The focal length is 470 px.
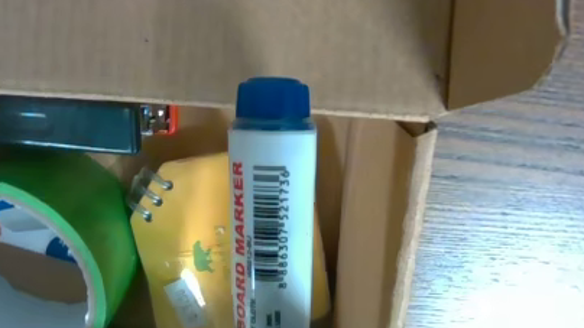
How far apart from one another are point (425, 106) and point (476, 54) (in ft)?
0.056

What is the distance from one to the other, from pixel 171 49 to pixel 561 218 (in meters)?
0.194

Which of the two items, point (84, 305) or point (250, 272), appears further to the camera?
point (84, 305)

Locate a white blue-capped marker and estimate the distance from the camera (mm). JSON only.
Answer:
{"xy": [272, 272], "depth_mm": 78}

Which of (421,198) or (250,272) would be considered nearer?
(250,272)

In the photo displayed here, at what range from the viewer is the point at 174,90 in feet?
0.344

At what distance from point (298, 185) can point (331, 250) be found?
13.9 centimetres

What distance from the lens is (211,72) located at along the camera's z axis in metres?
0.105

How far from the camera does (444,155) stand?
207 mm

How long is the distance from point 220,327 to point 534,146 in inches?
6.18

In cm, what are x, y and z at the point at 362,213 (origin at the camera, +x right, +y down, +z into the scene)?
(2.4, 1.7, 16.2)

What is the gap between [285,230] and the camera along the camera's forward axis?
76 millimetres

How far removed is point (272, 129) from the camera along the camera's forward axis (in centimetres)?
7.3

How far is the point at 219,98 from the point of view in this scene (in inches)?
4.17

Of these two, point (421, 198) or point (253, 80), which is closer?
point (253, 80)

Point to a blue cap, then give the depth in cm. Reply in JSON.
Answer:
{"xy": [273, 100], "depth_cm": 7.4}

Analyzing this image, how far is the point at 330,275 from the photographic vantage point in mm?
208

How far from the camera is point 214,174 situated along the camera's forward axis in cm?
19.1

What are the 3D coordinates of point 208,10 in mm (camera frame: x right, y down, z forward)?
(-18, -34, 105)
